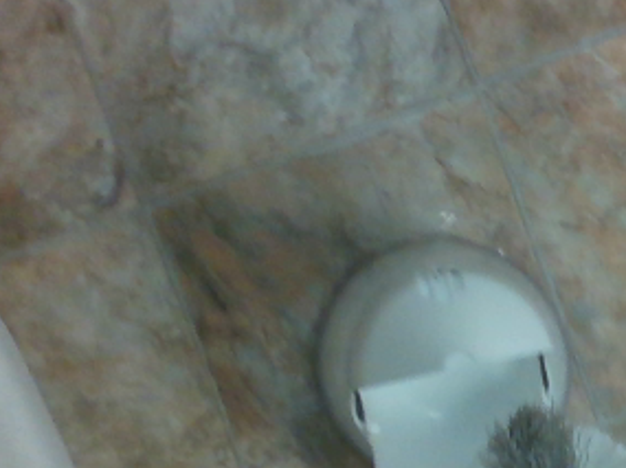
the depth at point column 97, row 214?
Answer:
about 0.754 m
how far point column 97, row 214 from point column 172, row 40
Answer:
about 0.104 m
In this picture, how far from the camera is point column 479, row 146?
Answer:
about 0.743 m
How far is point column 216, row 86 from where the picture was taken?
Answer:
about 0.754 m
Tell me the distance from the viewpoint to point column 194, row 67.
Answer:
about 0.755 m
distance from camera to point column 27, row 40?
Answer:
about 0.760 m
